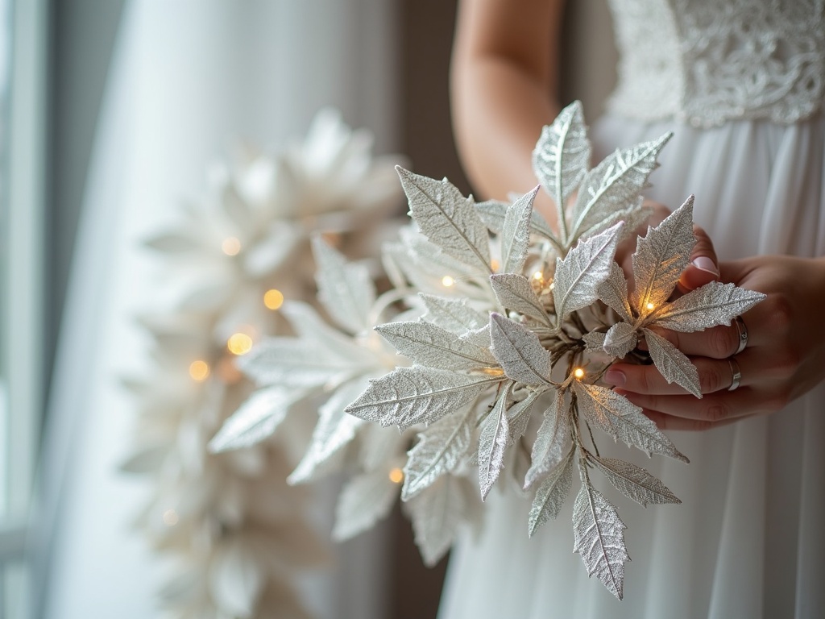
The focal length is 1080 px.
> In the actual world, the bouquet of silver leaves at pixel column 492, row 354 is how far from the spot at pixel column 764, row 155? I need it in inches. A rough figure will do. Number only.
11
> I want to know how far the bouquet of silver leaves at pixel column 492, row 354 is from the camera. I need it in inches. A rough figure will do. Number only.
19
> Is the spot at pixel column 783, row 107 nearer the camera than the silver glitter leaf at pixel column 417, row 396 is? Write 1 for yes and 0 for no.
0
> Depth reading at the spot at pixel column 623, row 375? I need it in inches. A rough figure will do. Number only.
20
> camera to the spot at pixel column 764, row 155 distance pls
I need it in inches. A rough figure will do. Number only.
25
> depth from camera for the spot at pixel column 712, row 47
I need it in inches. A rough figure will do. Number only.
26
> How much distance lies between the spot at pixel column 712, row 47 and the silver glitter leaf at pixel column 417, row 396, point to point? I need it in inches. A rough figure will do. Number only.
13
